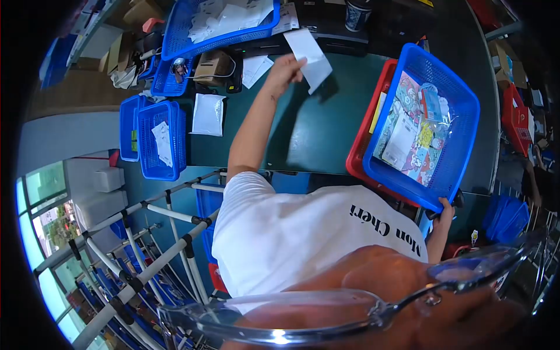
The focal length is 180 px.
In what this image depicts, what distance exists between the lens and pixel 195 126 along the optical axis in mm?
700

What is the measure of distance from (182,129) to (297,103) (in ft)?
1.735

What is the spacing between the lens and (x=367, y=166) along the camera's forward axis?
0.428m

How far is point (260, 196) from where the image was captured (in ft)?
0.858

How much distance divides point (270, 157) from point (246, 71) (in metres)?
0.384

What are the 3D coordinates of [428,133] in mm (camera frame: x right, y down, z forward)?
(458, -156, 477)

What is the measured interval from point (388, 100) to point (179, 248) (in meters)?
0.719

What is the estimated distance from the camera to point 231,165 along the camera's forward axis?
41.5cm

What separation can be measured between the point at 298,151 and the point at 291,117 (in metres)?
0.135

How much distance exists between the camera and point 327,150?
27.10 inches

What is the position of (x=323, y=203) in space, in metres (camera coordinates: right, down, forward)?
(0.044, 0.036, 0.271)

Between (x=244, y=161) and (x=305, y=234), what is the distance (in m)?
0.267

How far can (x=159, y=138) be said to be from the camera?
0.697 m

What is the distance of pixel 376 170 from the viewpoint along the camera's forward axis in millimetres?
467

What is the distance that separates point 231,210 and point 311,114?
0.533 meters

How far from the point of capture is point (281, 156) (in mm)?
705

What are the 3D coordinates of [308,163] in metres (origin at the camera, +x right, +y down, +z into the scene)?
(0.057, -0.064, 0.708)

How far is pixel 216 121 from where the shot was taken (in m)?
0.669
